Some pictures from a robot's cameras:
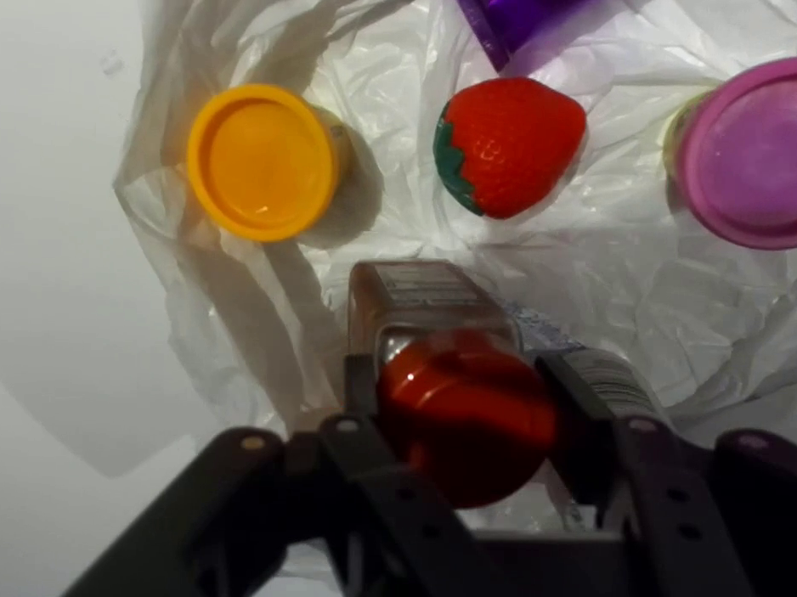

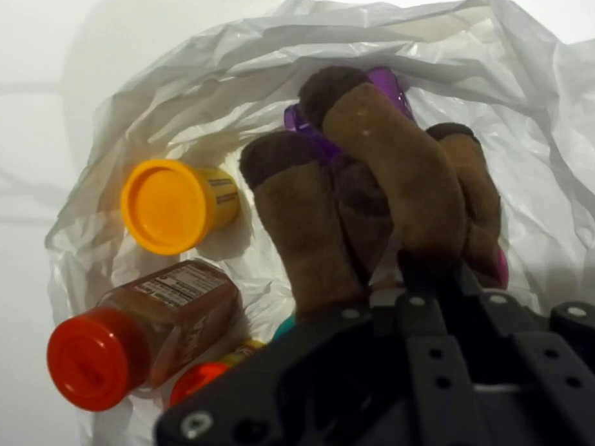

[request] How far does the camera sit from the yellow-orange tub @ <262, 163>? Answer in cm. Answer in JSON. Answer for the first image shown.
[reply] {"estimate_cm": 20.7}
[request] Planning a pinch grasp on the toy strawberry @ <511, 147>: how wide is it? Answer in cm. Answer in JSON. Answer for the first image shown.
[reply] {"estimate_cm": 4.6}
